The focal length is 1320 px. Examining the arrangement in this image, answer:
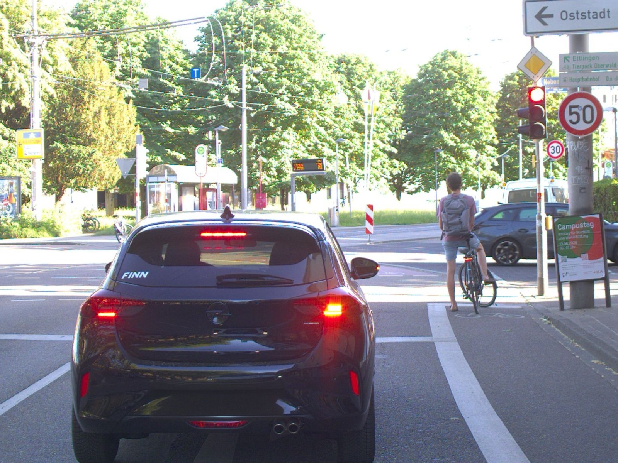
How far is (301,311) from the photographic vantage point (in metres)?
6.93

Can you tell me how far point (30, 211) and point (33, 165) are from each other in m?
5.88

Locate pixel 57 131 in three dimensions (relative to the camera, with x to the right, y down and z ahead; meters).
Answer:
(-10.43, -4.12, 54.81)

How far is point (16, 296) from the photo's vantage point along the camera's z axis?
20292mm

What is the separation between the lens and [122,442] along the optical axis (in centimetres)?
751

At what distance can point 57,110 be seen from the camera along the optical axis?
62.5 m

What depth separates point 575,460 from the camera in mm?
7894

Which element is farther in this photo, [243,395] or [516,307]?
[516,307]

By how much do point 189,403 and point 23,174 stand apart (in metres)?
55.7

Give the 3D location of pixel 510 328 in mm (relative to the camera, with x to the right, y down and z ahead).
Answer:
(2401, 1145, 15774)

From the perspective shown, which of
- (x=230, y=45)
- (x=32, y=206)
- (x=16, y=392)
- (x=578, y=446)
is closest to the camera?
(x=578, y=446)

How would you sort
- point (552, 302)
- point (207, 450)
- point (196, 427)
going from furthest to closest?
point (552, 302), point (207, 450), point (196, 427)

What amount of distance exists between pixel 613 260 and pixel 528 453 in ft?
72.0

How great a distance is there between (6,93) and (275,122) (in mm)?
20540

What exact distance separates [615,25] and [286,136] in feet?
194

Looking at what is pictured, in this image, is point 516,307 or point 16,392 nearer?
point 16,392

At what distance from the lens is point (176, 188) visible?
59152 millimetres

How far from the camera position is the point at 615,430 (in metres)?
8.78

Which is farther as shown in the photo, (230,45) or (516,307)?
(230,45)

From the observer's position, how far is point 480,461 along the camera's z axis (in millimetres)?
7881

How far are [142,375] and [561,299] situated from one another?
13.9 meters

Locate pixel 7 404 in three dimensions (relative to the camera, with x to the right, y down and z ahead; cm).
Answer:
(-222, 127, 976)

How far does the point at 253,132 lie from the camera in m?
77.3
